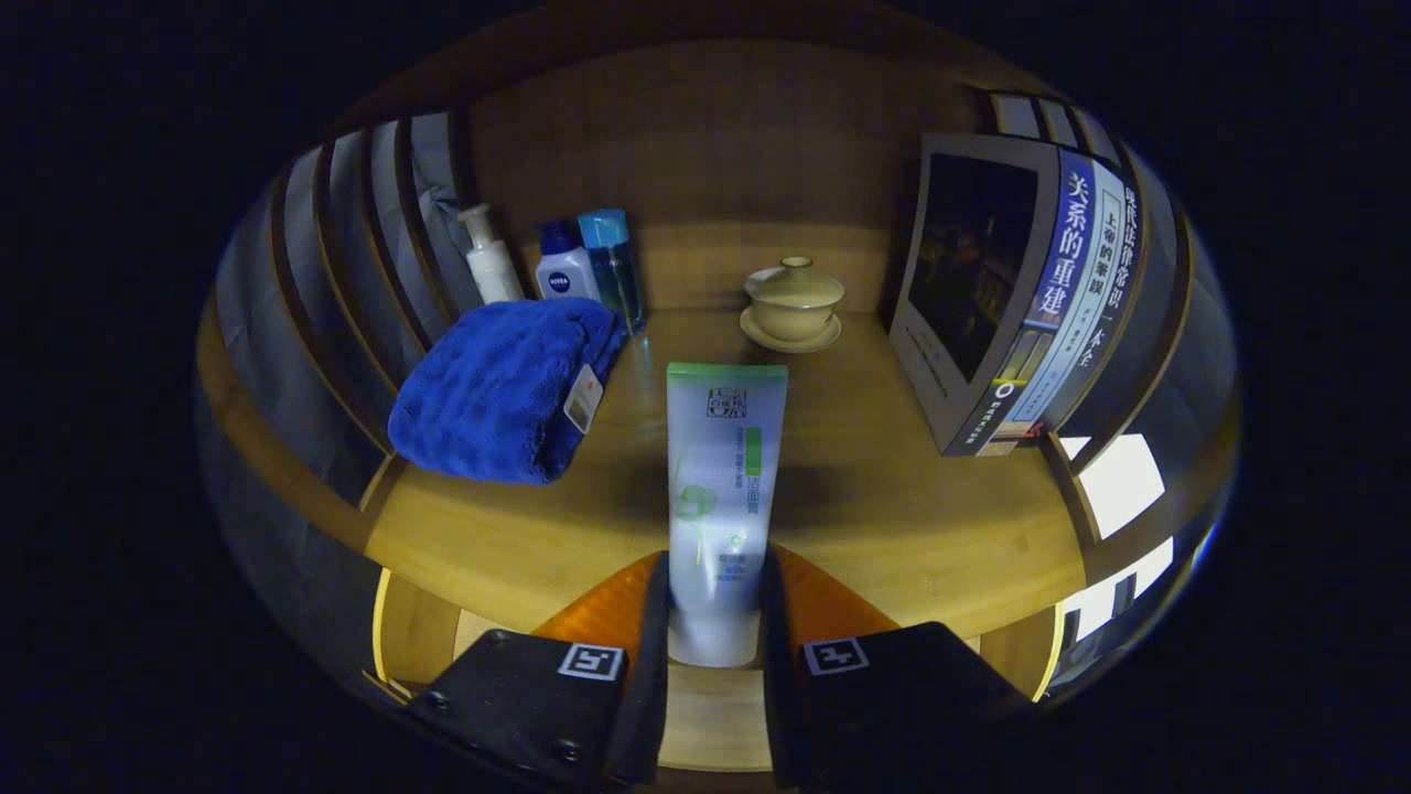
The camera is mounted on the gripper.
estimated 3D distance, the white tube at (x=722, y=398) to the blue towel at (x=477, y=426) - 19.0 cm
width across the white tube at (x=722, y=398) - 3.2 cm
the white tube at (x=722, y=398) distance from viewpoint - 10.8 cm
